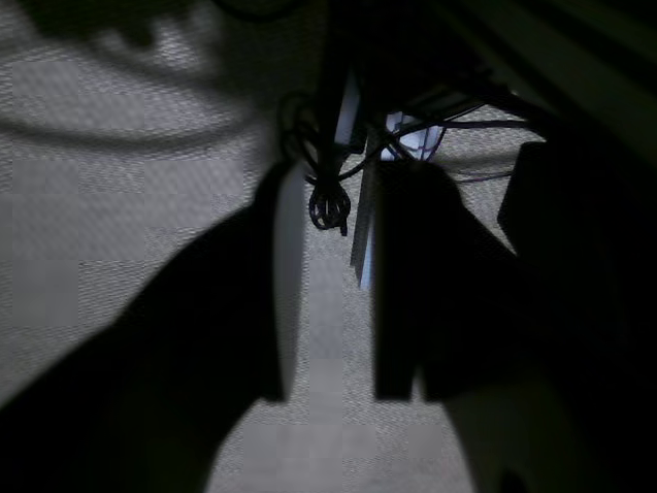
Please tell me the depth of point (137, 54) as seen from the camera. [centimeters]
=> It's about 53.9cm away.
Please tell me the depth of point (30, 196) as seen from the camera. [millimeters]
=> It's about 616mm away.
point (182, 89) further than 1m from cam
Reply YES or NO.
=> NO.
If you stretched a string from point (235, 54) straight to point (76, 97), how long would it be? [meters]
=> Somewhere around 0.163m.
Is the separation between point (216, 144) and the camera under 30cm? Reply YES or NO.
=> NO.
